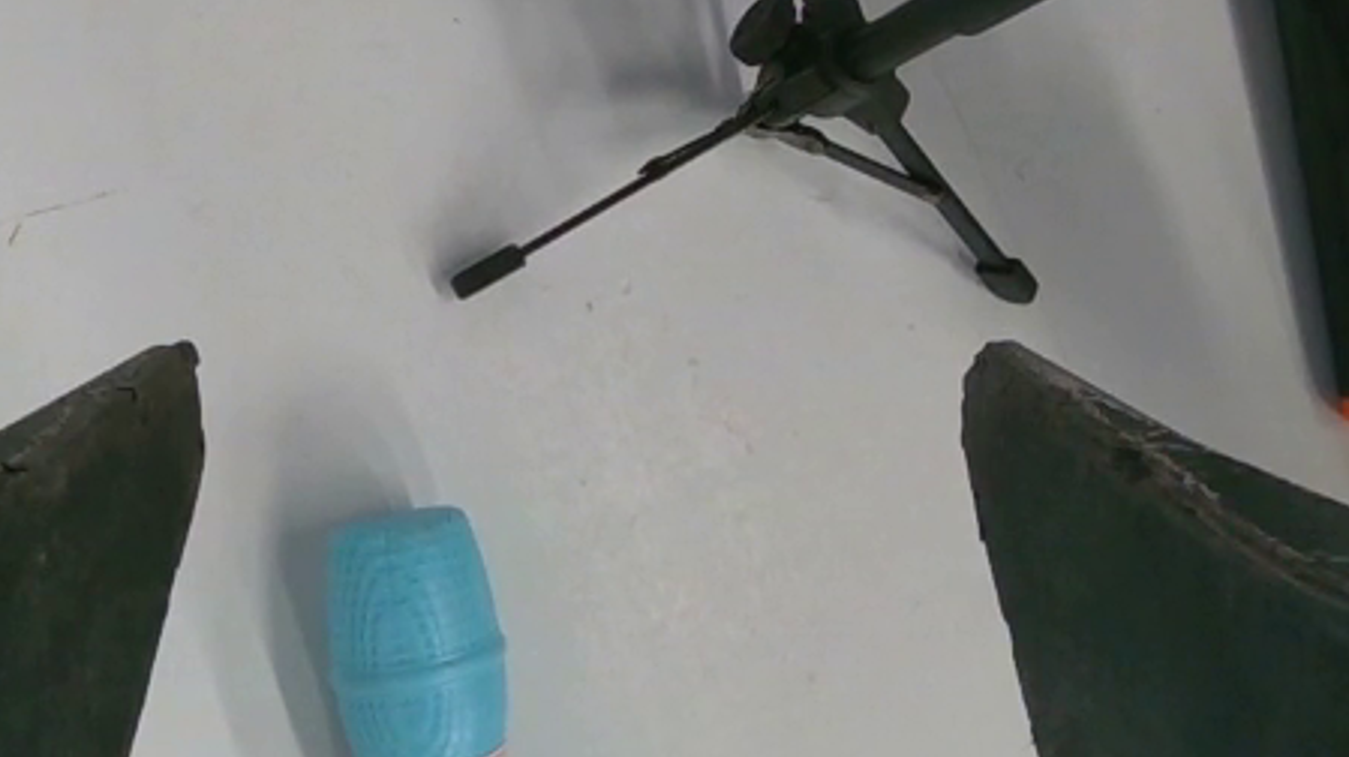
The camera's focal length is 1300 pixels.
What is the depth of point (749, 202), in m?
0.419
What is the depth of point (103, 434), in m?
0.119
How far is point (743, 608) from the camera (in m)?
0.393
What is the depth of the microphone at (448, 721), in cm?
32.1
